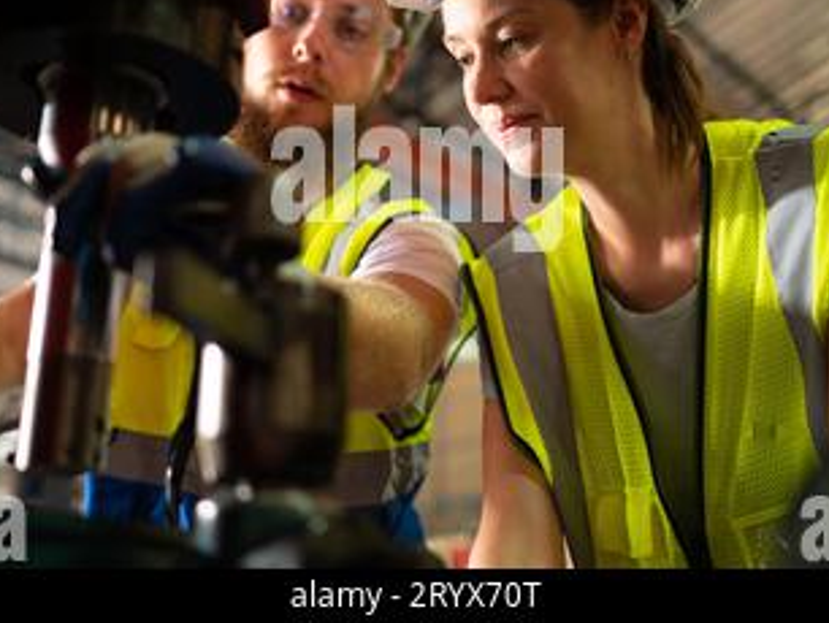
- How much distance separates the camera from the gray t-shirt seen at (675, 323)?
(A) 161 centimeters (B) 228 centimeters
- (A)
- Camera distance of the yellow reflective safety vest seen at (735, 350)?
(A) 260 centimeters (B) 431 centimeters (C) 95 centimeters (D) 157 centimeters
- (D)
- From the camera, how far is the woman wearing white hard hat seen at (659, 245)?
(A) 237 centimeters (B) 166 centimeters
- (B)
